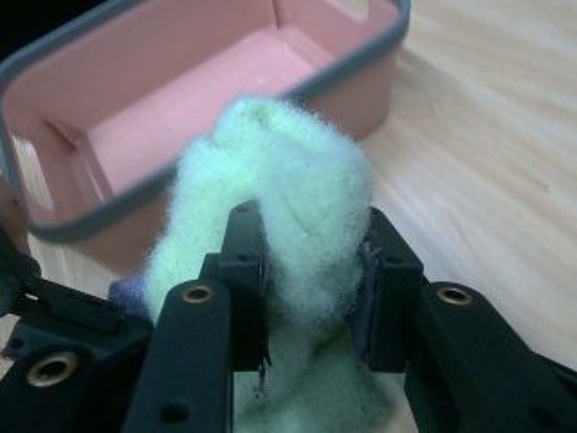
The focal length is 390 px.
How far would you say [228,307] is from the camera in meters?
0.064

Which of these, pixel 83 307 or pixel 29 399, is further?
pixel 83 307

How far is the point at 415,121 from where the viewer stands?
303 mm

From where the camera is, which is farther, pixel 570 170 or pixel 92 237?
pixel 570 170

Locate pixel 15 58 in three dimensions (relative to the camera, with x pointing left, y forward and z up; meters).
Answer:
(0.213, 0.291, 0.123)

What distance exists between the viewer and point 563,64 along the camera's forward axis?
308mm

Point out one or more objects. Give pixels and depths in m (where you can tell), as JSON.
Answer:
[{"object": "bin", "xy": [107, 193]}, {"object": "sock", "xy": [289, 208], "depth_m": 0.086}]

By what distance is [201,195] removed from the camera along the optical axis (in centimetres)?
8.9

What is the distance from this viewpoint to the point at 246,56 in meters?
0.374

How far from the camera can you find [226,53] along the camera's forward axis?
0.381 metres

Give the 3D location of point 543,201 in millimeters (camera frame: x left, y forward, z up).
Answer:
(-159, 254, 10)

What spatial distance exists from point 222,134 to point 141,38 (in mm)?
298

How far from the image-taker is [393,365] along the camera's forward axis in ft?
0.270

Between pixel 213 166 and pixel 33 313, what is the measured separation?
51 millimetres

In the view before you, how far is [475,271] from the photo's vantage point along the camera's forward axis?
9.42 inches

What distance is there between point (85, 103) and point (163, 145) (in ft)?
0.270

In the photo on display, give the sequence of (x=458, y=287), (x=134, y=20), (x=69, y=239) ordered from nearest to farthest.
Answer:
(x=458, y=287)
(x=69, y=239)
(x=134, y=20)

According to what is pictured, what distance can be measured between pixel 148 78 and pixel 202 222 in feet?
1.035
